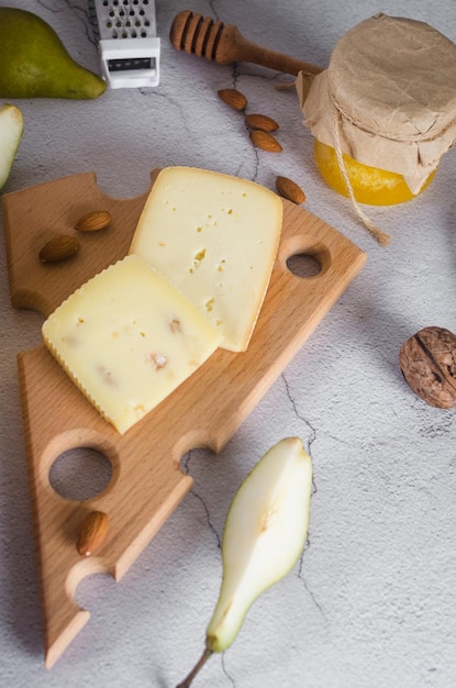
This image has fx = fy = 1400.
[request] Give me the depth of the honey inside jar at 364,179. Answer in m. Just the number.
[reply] 0.786
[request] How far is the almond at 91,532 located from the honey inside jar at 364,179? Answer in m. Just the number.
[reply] 0.264
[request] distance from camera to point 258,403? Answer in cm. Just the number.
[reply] 73.1
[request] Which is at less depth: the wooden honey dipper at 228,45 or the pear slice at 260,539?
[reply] pear slice
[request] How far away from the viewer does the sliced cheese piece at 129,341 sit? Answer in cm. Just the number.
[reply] 69.3
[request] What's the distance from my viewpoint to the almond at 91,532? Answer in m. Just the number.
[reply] 0.655
